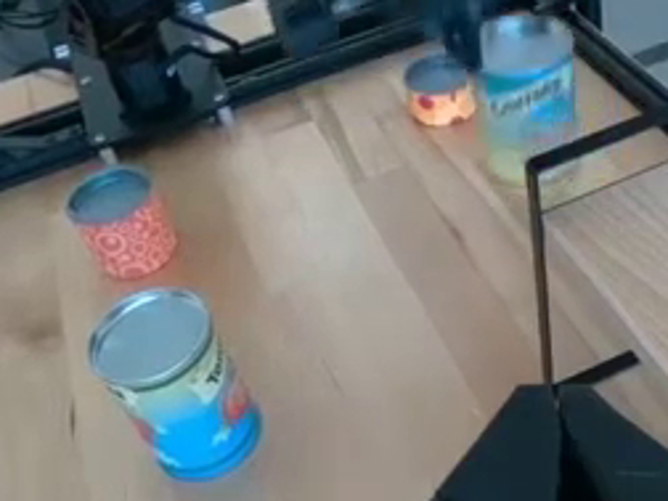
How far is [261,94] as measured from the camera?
818mm

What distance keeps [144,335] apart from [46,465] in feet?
0.45

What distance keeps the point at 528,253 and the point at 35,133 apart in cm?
47.8

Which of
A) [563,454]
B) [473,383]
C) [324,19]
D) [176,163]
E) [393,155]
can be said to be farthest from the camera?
[176,163]

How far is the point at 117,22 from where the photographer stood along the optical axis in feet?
2.40

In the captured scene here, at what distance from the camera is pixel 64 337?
2.114ft

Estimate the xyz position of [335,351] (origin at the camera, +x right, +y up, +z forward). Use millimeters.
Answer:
(3, -67, 576)

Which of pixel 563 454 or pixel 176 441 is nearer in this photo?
pixel 563 454

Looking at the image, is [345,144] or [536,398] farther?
[345,144]

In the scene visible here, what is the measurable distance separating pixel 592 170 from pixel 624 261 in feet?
0.93

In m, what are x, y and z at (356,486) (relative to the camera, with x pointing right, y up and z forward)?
(0.014, -0.137, 0.498)

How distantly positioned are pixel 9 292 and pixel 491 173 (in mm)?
381

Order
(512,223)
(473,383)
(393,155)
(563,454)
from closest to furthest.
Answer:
(563,454) → (473,383) → (512,223) → (393,155)

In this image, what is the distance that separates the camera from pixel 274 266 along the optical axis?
651mm

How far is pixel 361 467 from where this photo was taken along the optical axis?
506mm

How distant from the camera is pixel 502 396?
1.697 feet

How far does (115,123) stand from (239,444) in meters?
0.37

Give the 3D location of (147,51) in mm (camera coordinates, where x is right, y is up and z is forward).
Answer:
(-155, 169, 769)

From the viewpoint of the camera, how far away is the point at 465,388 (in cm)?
52.9

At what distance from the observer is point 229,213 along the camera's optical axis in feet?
2.32

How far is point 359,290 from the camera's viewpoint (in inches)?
24.11

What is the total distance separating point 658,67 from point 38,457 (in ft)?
6.68

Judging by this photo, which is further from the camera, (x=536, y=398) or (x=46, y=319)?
(x=46, y=319)
